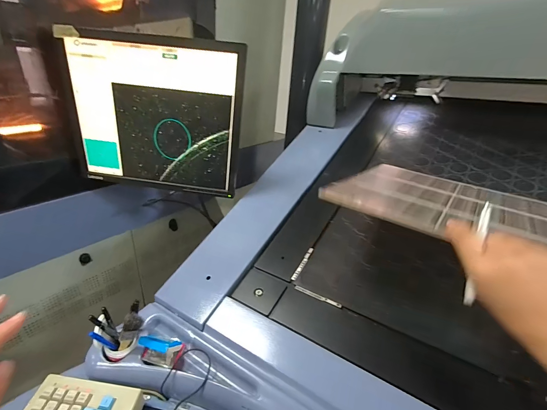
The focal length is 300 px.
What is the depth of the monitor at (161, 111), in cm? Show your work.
Endpoints: (65, 95), (243, 95)
True size ~ 38.6 cm
Apparent size = 243 - 65 = 178 px
Depth = focal length * true size / apparent size = 300 * 38.6 / 178 = 65.1 cm
